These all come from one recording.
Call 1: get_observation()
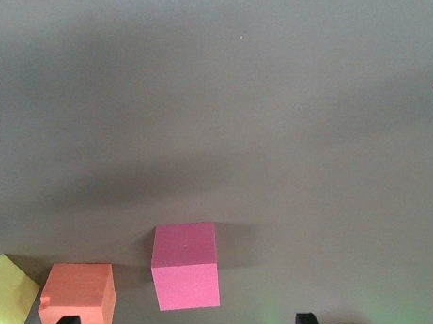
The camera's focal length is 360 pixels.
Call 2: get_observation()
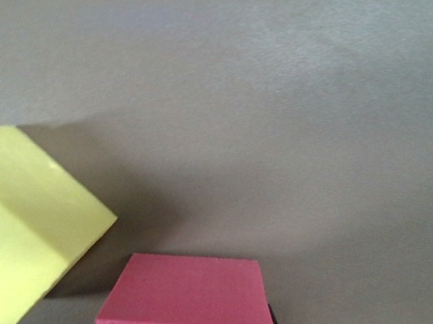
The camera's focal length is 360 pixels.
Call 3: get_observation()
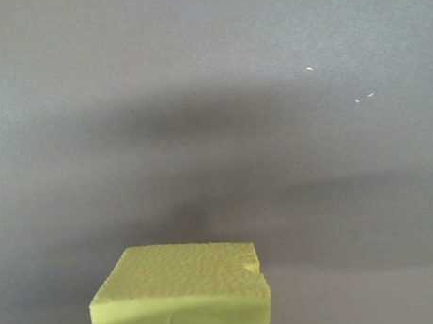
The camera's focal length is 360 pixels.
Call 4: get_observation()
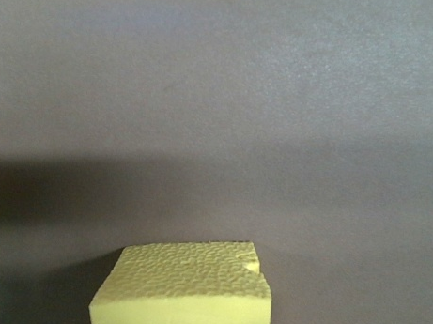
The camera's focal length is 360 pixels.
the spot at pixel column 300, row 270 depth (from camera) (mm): 173
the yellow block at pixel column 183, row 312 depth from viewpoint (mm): 109
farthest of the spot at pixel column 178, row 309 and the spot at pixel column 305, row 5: spot at pixel column 305, row 5
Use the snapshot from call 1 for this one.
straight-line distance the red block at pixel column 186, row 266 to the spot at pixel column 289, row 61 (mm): 195
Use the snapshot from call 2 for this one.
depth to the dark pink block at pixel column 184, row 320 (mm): 114
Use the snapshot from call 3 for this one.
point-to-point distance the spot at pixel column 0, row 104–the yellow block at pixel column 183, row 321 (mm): 230
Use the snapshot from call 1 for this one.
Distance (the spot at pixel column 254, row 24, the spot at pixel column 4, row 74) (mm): 199
